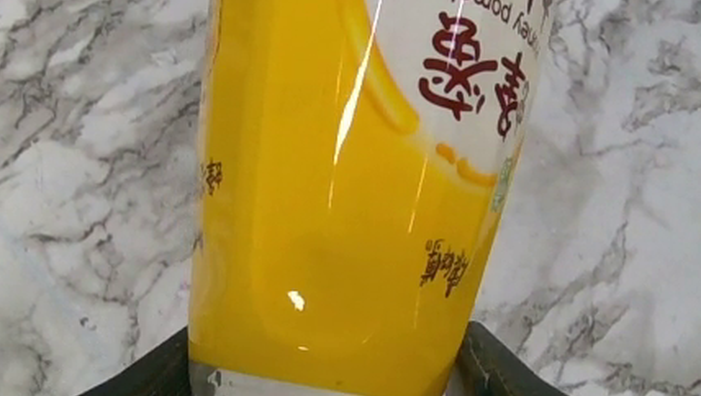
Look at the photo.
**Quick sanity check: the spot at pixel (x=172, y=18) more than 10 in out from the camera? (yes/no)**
yes

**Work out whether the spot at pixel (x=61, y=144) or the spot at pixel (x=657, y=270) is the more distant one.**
the spot at pixel (x=657, y=270)

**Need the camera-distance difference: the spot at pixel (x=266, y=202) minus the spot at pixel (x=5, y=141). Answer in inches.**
-6.6 in

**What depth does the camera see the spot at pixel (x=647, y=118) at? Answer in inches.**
14.5 in

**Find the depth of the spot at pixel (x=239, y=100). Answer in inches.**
4.4 in

